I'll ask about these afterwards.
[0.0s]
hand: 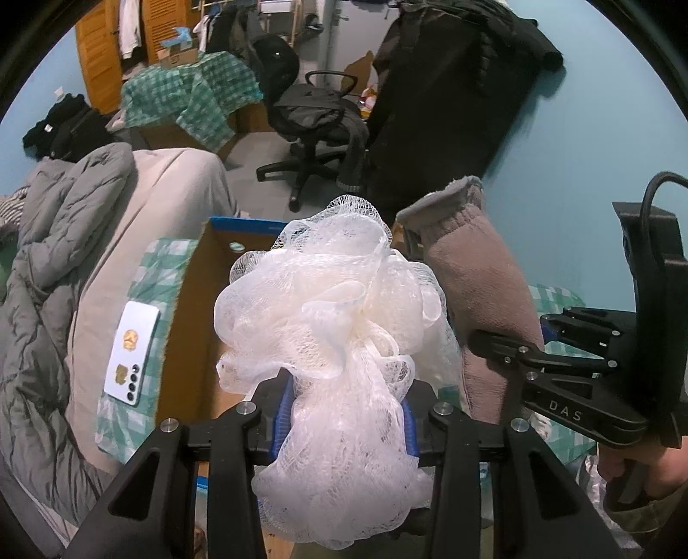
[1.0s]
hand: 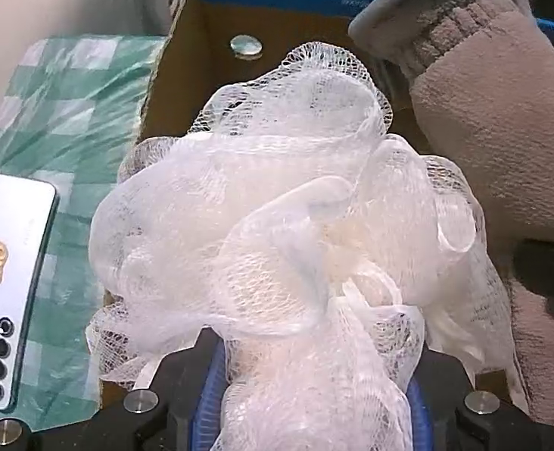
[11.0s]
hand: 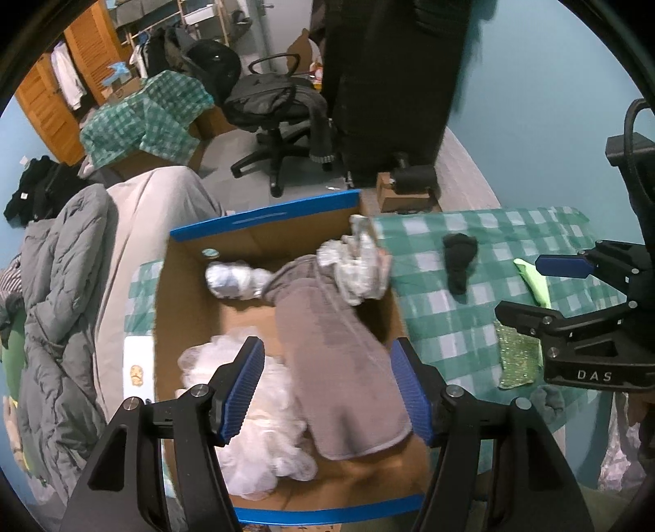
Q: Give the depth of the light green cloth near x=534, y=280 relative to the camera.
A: The light green cloth near x=534, y=280 sits about 29.5 cm away.
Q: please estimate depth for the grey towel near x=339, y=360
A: The grey towel near x=339, y=360 sits about 22.5 cm away.
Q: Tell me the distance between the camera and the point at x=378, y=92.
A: I'd say 78.8 cm.
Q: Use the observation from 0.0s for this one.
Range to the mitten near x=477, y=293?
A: Approximately 16.1 cm.
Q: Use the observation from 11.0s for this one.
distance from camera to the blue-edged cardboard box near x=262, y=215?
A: Around 26.8 cm.
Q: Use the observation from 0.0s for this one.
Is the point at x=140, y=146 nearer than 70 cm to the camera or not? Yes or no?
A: No.
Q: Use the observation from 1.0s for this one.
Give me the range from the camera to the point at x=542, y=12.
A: It's about 108.0 cm away.
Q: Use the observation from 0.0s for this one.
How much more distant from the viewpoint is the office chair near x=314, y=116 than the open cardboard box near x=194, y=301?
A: Looks like 72.0 cm.
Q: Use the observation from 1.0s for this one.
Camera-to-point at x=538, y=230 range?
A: Roughly 13.9 cm from the viewpoint.
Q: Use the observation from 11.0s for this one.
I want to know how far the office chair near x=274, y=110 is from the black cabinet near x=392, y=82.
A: It comes to 52.5 cm.
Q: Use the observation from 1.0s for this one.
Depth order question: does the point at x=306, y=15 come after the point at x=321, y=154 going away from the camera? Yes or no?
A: Yes.
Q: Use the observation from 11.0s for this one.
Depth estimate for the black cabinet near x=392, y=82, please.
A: 74.0 cm.
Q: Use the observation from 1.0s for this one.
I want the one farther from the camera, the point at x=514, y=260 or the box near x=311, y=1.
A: The box near x=311, y=1, by depth.
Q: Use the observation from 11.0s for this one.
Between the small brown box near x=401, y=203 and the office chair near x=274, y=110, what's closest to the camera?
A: The office chair is closer to the camera.
